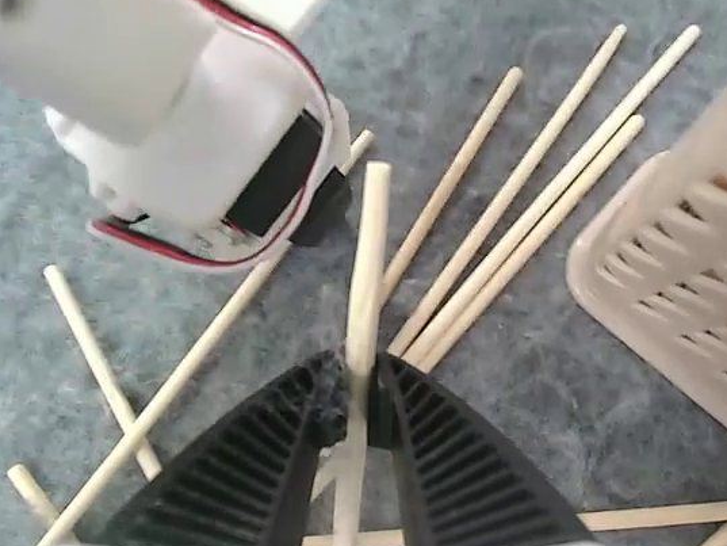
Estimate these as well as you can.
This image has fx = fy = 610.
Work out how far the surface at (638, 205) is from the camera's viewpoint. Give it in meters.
I'd say 0.153 m.
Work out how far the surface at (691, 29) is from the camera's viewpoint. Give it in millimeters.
Estimated at 239 mm.
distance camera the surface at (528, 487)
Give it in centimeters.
About 9.2 cm from the camera.
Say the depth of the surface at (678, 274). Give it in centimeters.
I'd say 15.5 cm.
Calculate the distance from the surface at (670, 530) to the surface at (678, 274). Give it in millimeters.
roughly 100 mm
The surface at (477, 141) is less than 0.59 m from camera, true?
yep
